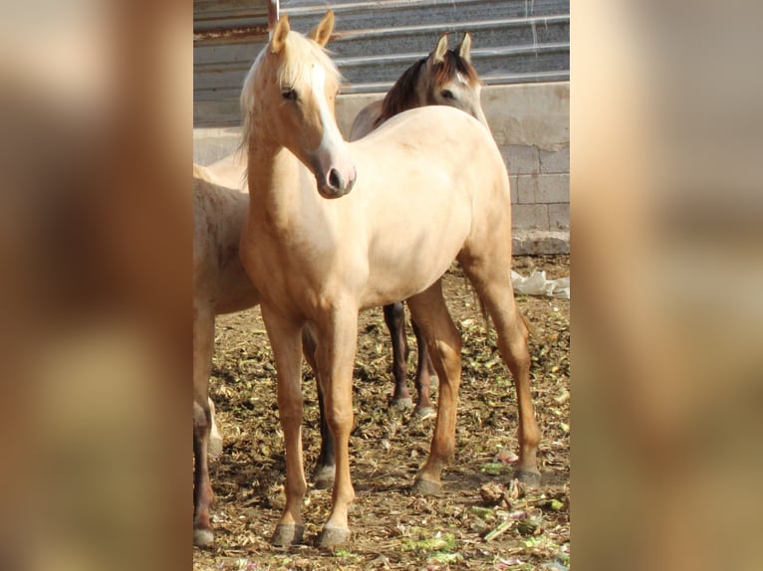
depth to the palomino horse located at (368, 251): 4.86 meters
